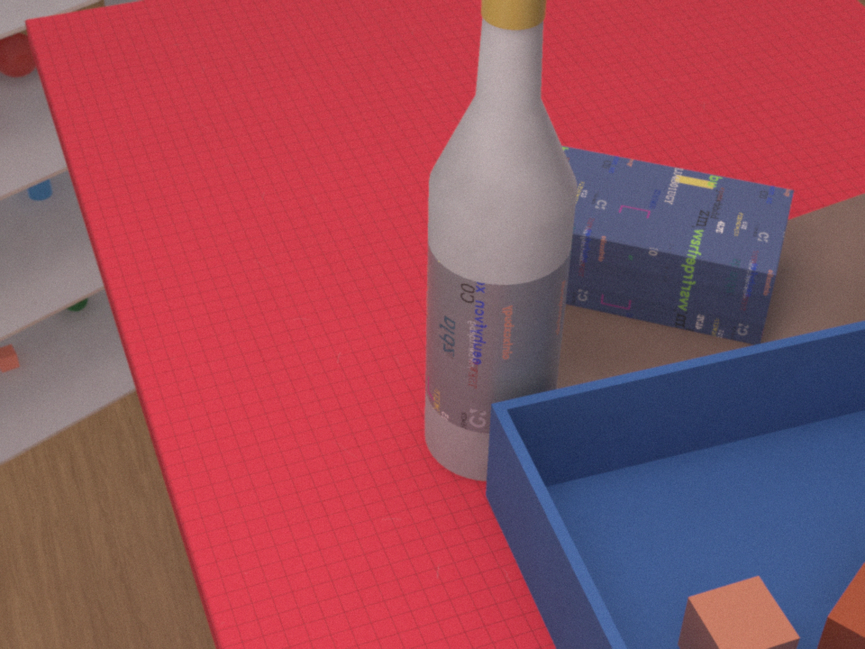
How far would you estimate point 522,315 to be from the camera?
0.744 metres

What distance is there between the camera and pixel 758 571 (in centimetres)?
77.9

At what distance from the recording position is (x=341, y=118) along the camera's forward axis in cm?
110.5

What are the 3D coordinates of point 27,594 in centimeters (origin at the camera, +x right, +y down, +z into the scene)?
(-51.3, 34.2, 180.9)

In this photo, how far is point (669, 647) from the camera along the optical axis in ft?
2.432

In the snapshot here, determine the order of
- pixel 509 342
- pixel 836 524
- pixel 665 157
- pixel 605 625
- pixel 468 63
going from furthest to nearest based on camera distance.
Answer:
1. pixel 468 63
2. pixel 665 157
3. pixel 836 524
4. pixel 509 342
5. pixel 605 625

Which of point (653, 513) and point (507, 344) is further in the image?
point (653, 513)

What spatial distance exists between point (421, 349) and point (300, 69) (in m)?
0.344

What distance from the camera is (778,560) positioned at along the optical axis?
2.575ft

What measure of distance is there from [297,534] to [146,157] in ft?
1.258

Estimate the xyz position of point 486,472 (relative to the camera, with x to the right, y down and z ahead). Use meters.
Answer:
(0.031, 0.086, 0.824)

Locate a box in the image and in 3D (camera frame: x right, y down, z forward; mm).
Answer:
(675, 245), at (152, -49, 895)

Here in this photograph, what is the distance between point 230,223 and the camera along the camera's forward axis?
1.007 meters

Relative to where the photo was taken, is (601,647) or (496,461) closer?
(601,647)

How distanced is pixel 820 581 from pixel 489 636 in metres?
0.184

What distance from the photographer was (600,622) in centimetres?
66.5

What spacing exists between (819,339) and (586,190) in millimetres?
197

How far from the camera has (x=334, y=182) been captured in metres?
1.044
